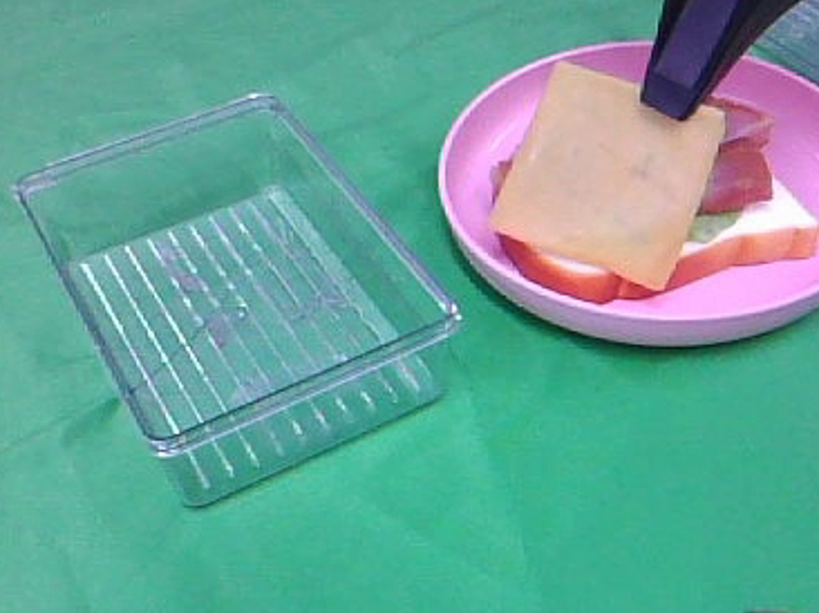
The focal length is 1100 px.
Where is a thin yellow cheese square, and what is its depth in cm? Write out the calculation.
Position in the image: (605, 182)
Edge pixels: (524, 141), (696, 203)
Apparent size = √((696 − 524)² + (203 − 141)²) = 183 px
Actual size ≈ 8.5 cm
Distance = focal length × actual size ÷ apparent size = 1100 × 8.5 ÷ 183 = 51.1 cm
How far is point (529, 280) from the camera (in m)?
0.511
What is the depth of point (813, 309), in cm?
48.0
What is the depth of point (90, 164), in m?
0.523
